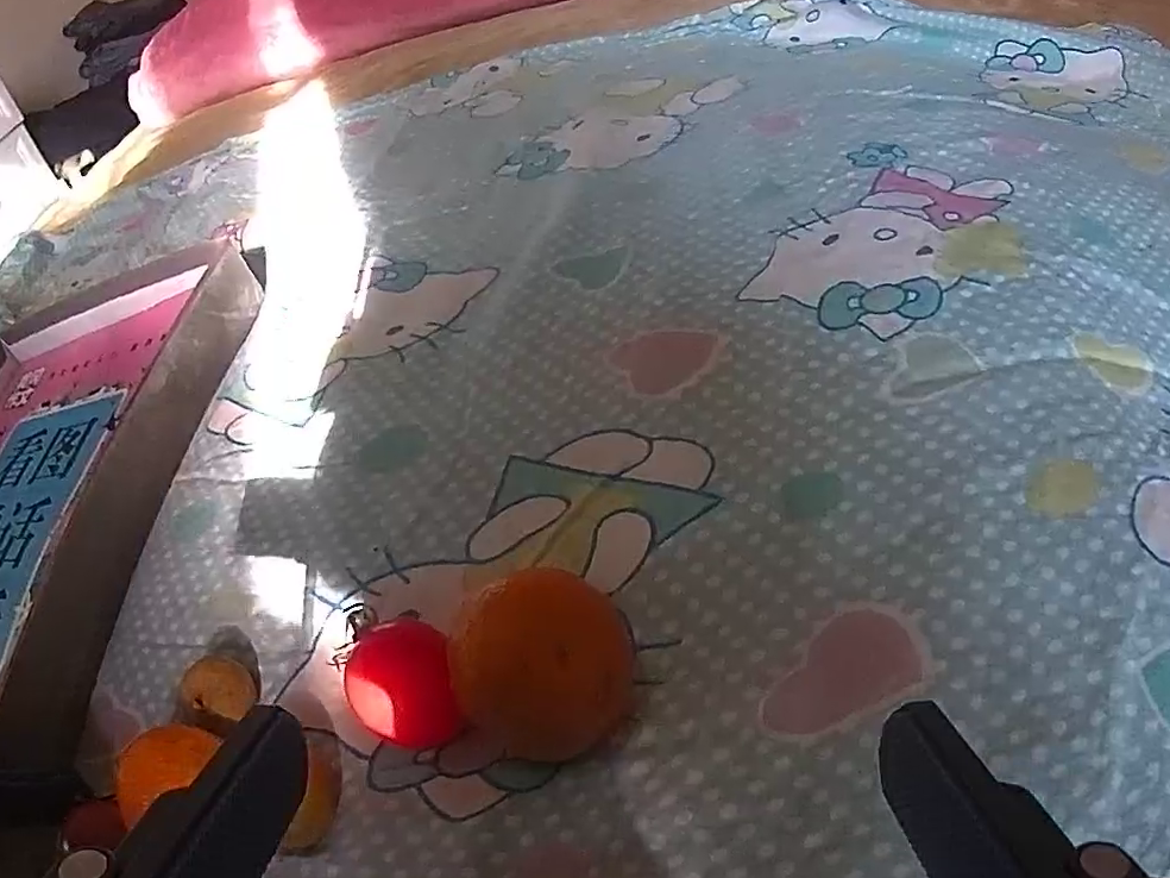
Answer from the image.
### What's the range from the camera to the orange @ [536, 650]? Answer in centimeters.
14.9

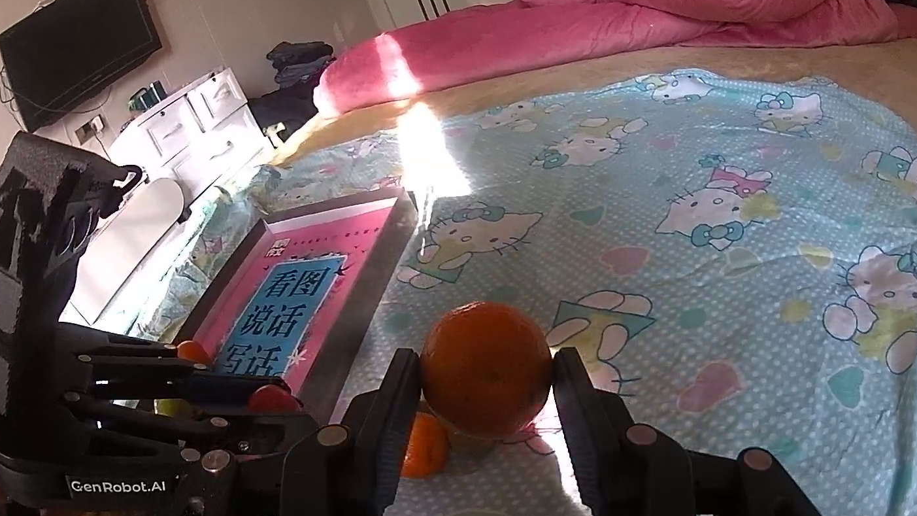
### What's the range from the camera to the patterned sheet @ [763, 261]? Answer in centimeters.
22.5

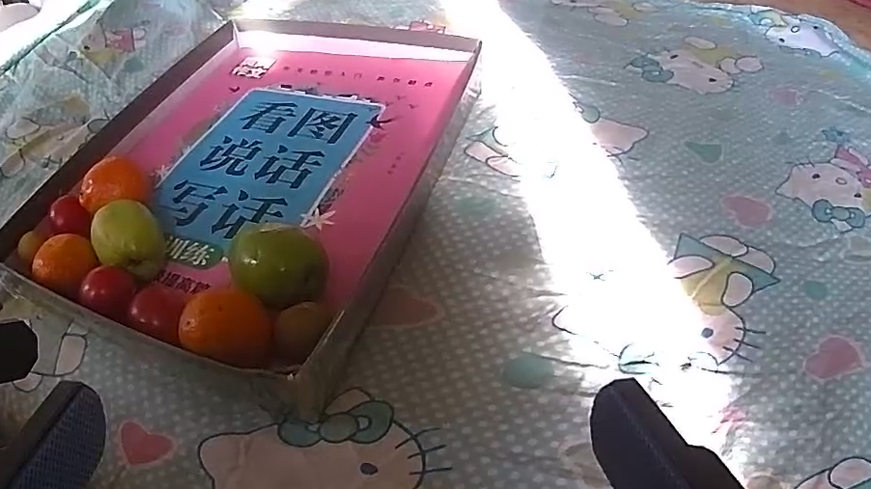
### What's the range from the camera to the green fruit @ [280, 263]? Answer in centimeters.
26.5

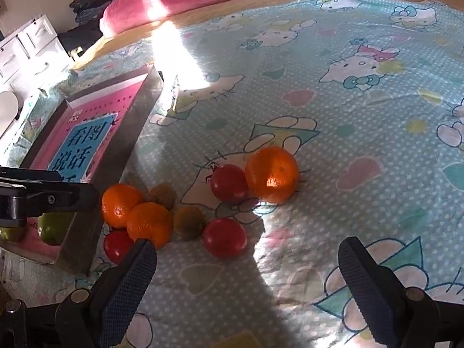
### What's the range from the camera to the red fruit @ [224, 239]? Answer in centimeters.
17.0

